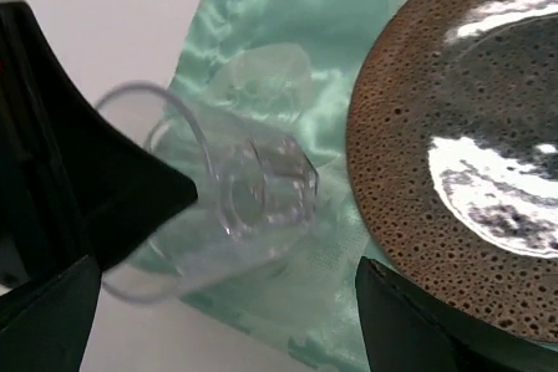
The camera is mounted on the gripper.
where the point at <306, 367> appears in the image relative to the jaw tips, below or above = below
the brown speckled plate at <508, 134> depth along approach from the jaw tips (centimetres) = 14.7
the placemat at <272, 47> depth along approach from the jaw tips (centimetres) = 24.9
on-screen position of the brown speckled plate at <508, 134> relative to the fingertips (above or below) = above
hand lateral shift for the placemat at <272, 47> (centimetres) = 2.4 right
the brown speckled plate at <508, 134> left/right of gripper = right
